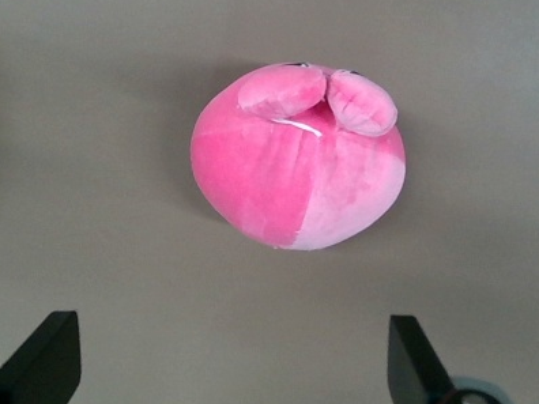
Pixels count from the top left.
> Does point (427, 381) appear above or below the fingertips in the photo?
Below.
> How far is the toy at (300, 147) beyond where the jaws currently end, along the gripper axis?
0.233 metres.
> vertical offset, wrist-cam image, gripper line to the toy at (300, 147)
Up: 0.025 metres.
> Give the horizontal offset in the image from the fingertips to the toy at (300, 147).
Right: 0.032 metres.
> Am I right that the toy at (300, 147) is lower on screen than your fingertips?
No.
